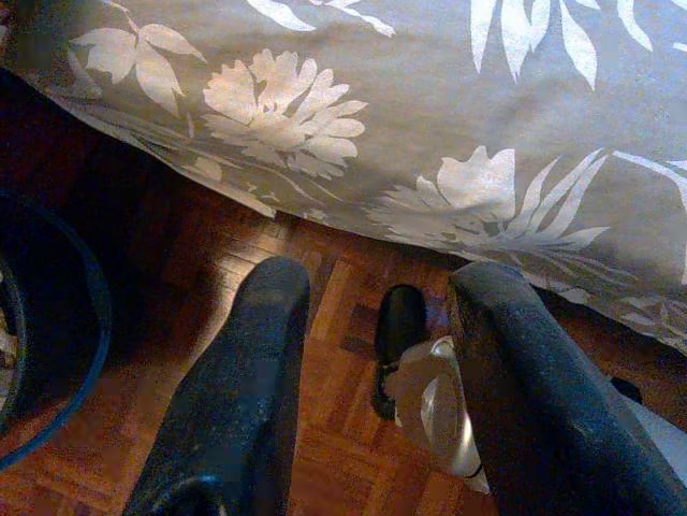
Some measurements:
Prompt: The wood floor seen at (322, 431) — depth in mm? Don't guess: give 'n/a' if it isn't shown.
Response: 663

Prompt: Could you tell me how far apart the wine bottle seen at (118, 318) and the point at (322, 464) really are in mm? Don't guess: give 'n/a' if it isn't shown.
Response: n/a

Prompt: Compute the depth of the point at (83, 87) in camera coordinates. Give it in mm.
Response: 293

